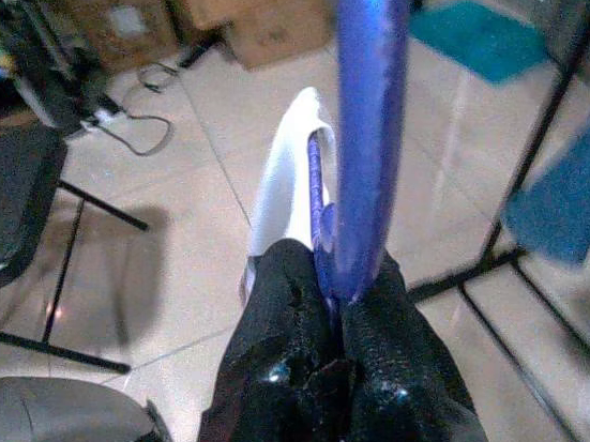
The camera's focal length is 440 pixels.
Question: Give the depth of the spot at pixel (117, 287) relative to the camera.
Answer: 1052 mm

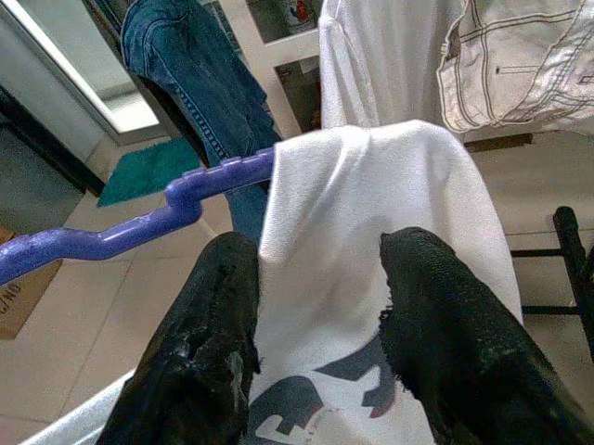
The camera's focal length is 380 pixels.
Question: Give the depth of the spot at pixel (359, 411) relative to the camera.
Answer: 158 mm

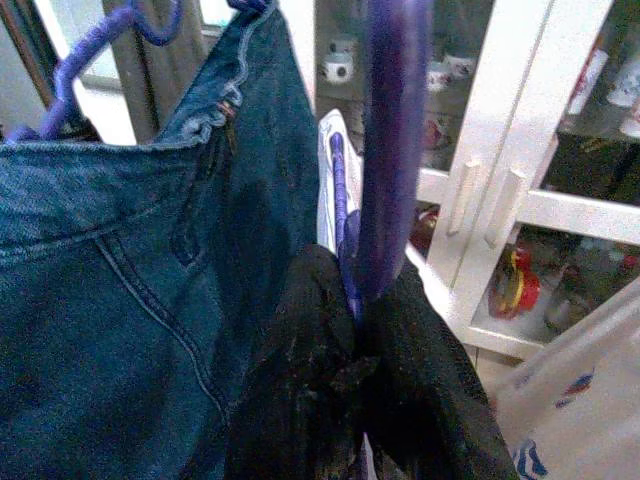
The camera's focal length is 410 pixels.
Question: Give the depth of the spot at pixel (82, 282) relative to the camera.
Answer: 121 mm

